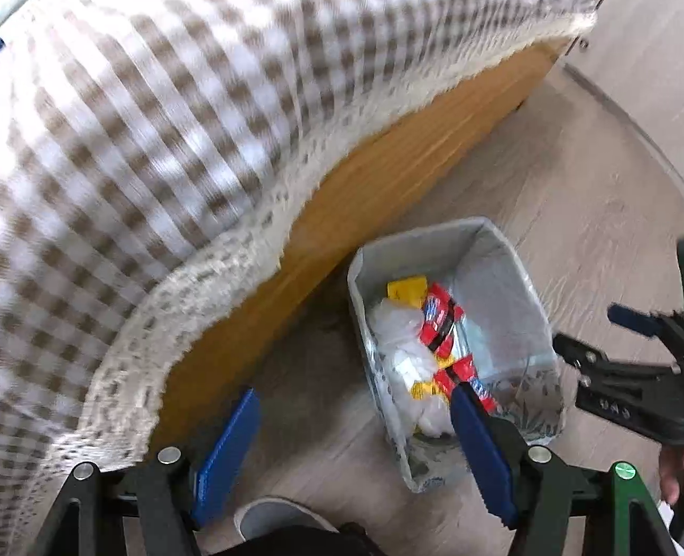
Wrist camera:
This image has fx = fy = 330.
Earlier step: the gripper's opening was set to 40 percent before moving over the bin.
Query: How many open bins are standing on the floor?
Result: There is one open bin on the floor.
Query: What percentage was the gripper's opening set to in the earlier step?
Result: 40 percent
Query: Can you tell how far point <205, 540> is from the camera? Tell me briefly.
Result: Its depth is about 14.8 inches.
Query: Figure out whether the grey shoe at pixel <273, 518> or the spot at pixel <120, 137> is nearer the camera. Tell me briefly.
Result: The spot at pixel <120, 137> is nearer.
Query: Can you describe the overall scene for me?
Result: The camera looks down past a lace-edged checked cloth on a wooden surface to a bin on the floor. The bin holds some colourful wrappers and crumpled plastic. Black gripper parts with blue pads show at the edges, and part of someone's foot is visible at the bottom.
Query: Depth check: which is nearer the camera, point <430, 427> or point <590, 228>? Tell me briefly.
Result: It's point <430, 427>.
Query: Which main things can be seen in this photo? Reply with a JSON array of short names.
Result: ["checked cloth with lace trim", "wooden table edge", "grey bin", "red wrappers", "yellow wrappers", "crumpled clear plastic", "grey shoe", "black and blue gripper", "floor"]
